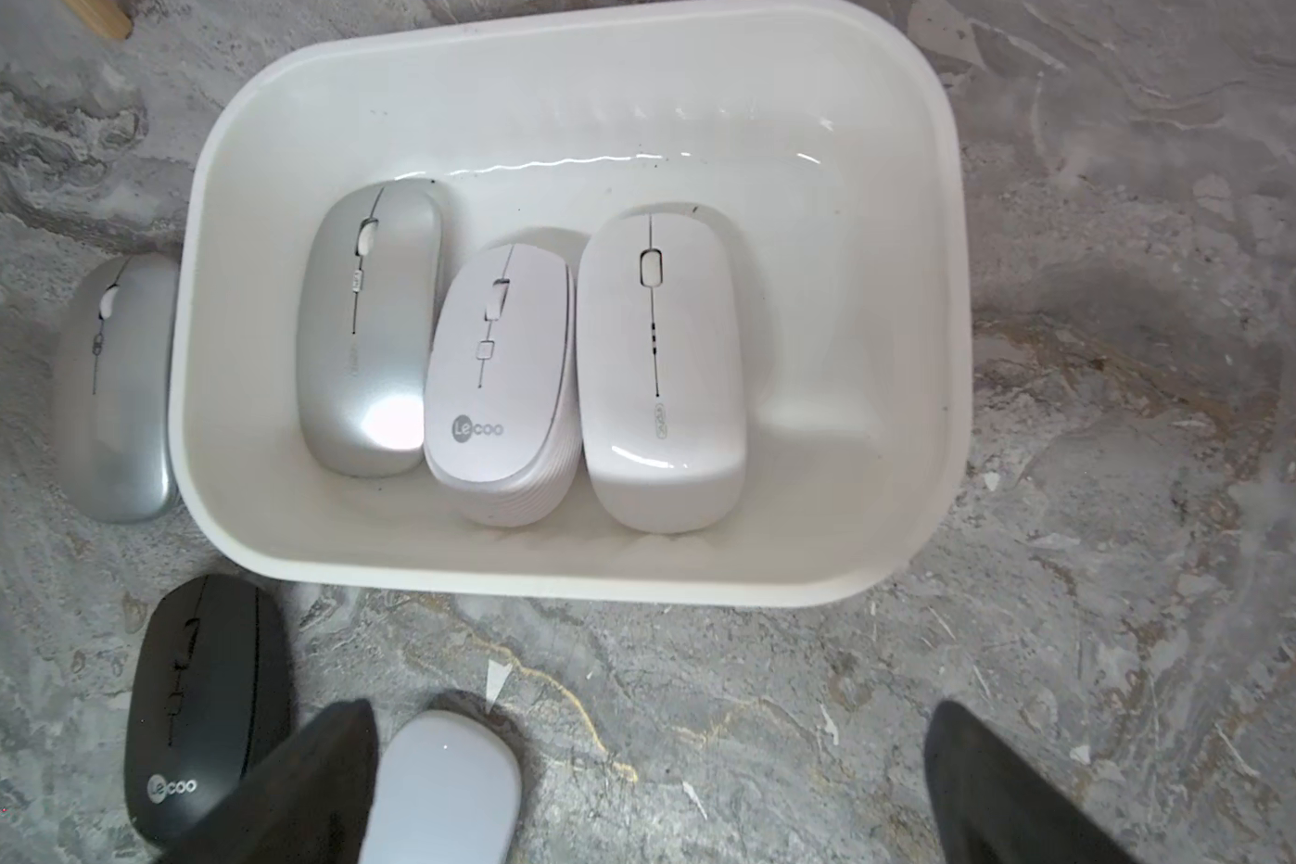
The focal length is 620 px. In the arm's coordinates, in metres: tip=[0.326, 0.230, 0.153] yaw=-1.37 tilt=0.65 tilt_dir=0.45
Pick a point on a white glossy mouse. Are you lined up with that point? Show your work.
White glossy mouse: pixel (662, 370)
Going straight down, the gripper lands at: (720, 588)
Offset right in the picture ≈ -0.017 m
Offset up in the picture ≈ 0.072 m
Picture right, in the arm's axes = (cos(yaw), sin(yaw)) = (cos(-1.37), sin(-1.37)) = (0.199, -0.980)
Picture up, in the arm's axes = (-sin(yaw), cos(yaw)) = (0.980, 0.199)
Move = offset right · picture right + offset up · picture up = -0.017 · (0.199, -0.980) + 0.072 · (0.980, 0.199) = (0.067, 0.031) m
New position = tip + move = (0.326, 0.230) + (0.067, 0.031) = (0.393, 0.261) m
Distance to move = √(0.067² + 0.031²) = 0.074 m
Lined up (within 0.02 m)? 0.074 ≥ 0.02, so no
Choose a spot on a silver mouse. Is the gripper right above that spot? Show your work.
Silver mouse: pixel (367, 327)
Going straight down, the gripper lands at: (720, 588)
Offset right in the picture ≈ -0.134 m
Offset up in the picture ≈ 0.092 m
Picture right, in the arm's axes = (cos(yaw), sin(yaw)) = (cos(-1.37), sin(-1.37)) = (0.199, -0.980)
Picture up, in the arm's axes = (-sin(yaw), cos(yaw)) = (0.980, 0.199)
Move = offset right · picture right + offset up · picture up = -0.134 · (0.199, -0.980) + 0.092 · (0.980, 0.199) = (0.063, 0.150) m
New position = tip + move = (0.326, 0.230) + (0.063, 0.150) = (0.389, 0.380) m
Distance to move = √(0.063² + 0.150²) = 0.163 m
Lined up (within 0.02 m)? 0.163 ≥ 0.02, so no
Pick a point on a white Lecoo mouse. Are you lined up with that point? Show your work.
White Lecoo mouse: pixel (500, 384)
Going straight down, the gripper lands at: (720, 588)
Offset right in the picture ≈ -0.075 m
Offset up in the picture ≈ 0.068 m
Picture right, in the arm's axes = (cos(yaw), sin(yaw)) = (cos(-1.37), sin(-1.37)) = (0.199, -0.980)
Picture up, in the arm's axes = (-sin(yaw), cos(yaw)) = (0.980, 0.199)
Move = offset right · picture right + offset up · picture up = -0.075 · (0.199, -0.980) + 0.068 · (0.980, 0.199) = (0.052, 0.087) m
New position = tip + move = (0.326, 0.230) + (0.052, 0.087) = (0.378, 0.317) m
Distance to move = √(0.052² + 0.087²) = 0.101 m
Lined up (within 0.02 m)? 0.101 ≥ 0.02, so no
